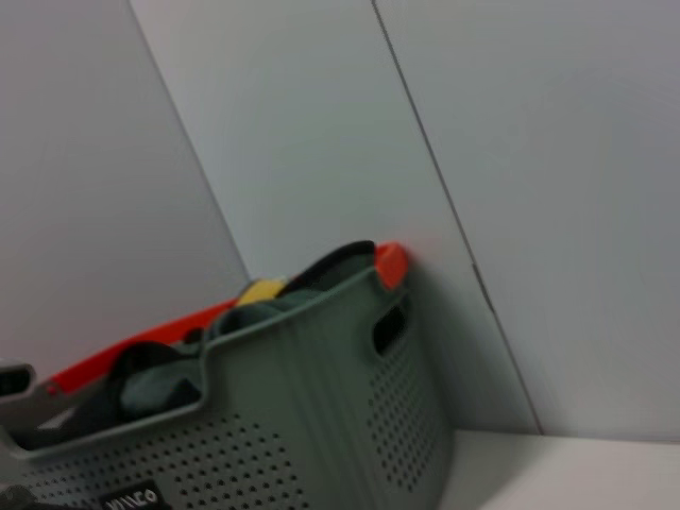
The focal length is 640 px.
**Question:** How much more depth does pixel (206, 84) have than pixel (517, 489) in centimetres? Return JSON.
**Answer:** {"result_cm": 25.2}

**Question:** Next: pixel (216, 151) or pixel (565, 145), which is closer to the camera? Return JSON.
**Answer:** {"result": "pixel (565, 145)"}

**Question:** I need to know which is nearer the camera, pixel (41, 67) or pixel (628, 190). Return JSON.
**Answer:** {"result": "pixel (628, 190)"}

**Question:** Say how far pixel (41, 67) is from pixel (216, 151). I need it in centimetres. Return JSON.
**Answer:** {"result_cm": 20.6}

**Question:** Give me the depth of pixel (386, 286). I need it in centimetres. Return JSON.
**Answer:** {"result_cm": 48.4}

